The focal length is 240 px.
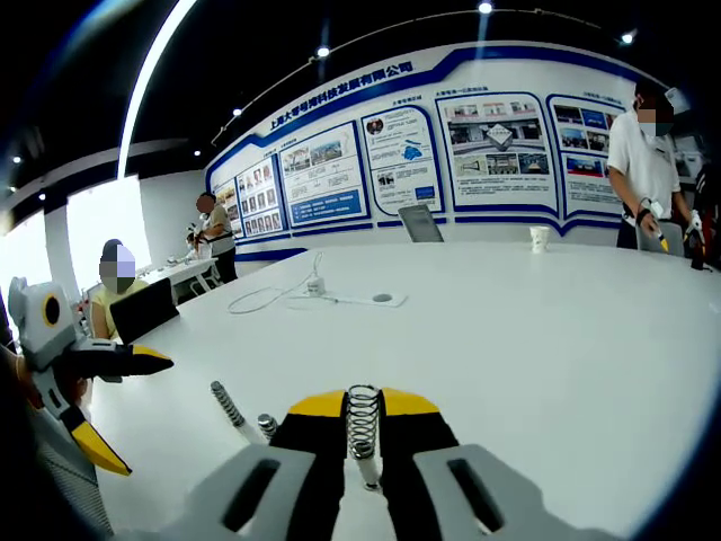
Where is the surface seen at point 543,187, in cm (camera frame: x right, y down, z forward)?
(149.5, -76.1, 145.2)

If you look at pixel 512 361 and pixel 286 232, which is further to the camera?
pixel 286 232

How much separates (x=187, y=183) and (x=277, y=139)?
2.549m

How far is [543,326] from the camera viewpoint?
0.276 m

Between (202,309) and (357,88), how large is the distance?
2472 millimetres

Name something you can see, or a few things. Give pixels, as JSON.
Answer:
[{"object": "spring", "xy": [362, 426]}]

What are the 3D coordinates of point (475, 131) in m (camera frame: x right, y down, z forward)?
(0.944, -1.250, 1.561)

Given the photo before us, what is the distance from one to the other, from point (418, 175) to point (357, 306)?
1.874 m

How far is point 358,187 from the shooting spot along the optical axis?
231.3cm

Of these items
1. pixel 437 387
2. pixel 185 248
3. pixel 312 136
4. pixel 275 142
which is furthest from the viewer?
pixel 185 248

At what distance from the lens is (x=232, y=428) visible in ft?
0.616

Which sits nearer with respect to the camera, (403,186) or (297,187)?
(403,186)

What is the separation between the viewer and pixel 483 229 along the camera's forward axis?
186.2cm

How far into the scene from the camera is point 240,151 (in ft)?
9.816

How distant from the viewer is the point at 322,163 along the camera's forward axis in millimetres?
2405

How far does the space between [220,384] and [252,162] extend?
363.3cm

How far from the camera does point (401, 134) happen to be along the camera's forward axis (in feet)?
6.203

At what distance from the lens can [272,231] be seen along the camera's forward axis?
10.468 ft
